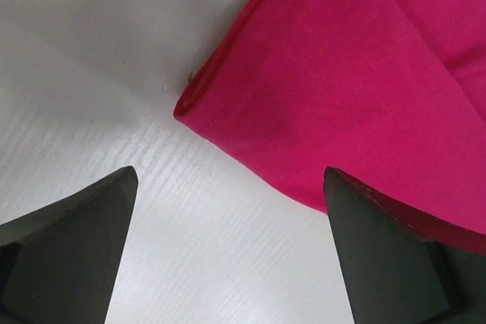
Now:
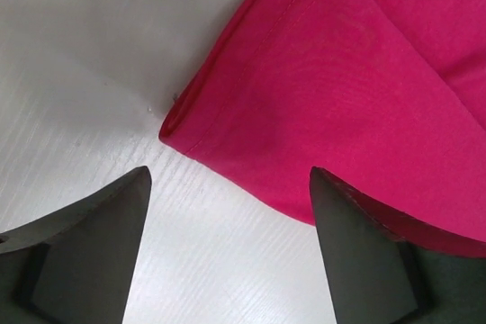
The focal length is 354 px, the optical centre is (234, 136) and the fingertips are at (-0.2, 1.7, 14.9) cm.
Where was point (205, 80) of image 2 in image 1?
[222, 60]
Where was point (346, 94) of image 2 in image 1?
[355, 80]
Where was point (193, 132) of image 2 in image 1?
[208, 111]
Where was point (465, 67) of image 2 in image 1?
[469, 59]
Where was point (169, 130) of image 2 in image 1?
[184, 109]
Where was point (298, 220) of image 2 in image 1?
[304, 204]
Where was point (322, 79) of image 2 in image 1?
[334, 65]
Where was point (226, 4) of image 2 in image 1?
out of view
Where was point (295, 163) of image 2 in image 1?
[305, 147]
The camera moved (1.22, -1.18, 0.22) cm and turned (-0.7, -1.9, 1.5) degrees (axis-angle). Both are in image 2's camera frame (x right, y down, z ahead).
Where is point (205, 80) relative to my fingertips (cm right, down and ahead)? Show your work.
In image 1: (222, 60)
Lens distortion: small
Corrected for the turn = (222, 60) rotated by (0.7, 1.9, -1.5) degrees = (232, 56)
Disparity in x = 232 - 205 = 27 px
Pixels from centre = 232 - 234 = -2 px
Depth = (focal length × move right - pixels from centre × move ahead) / disparity = (354 × 1.22 - (-2) × 0.22) / 27 = (431.88 - (-0.44)) / 27 = 432.32 / 27 = 16.0 cm
Right of the camera = (x - centre x) × depth / focal length = (205 - 234) × 16.0 / 354 = -1.3 cm
Down from the camera = (y - centre y) × depth / focal length = (80 - 136) × 16.0 / 354 = -2.5 cm
Offset = (right, down, depth) - fingertips = (-1.3, -2.5, 16.0) - (-0.2, 1.7, 14.9) = (-1.1, -4.2, 1.1) cm
Would closing now pinch that exact spot? no
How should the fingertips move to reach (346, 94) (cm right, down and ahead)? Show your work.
In image 1: (355, 80)
Lens distortion: small
Corrected for the turn = (355, 80) rotated by (0.7, 1.9, -1.5) degrees = (367, 72)
Disparity in y = 72 - 94 = -22 px
Pixels from centre = 72 - 136 = -64 px
Depth = (focal length × move down - pixels from centre × move ahead) / disparity = (354 × (-1.18) - (-64) × 0.22) / (-22) = (-417.72 - (-14.08)) / (-22) = -403.64 / (-22) = 18.3 cm
Right of the camera = (x - centre x) × depth / focal length = (346 - 234) × 18.3 / 354 = 5.8 cm
Down from the camera = (y - centre y) × depth / focal length = (94 - 136) × 18.3 / 354 = -2.2 cm
Offset = (right, down, depth) - fingertips = (5.8, -2.2, 18.3) - (-0.2, 1.7, 14.9) = (6.0, -3.9, 3.4) cm
Would closing now pinch that exact spot? no
